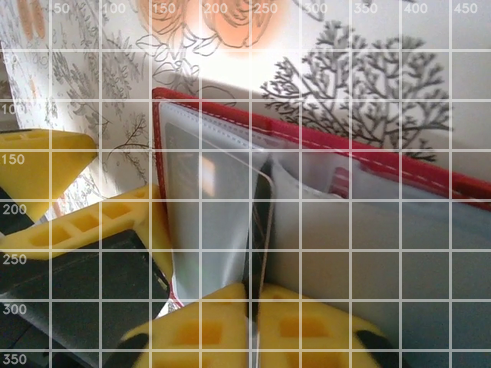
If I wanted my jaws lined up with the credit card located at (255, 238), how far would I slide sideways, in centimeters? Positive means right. +0.1
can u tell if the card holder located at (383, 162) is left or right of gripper right
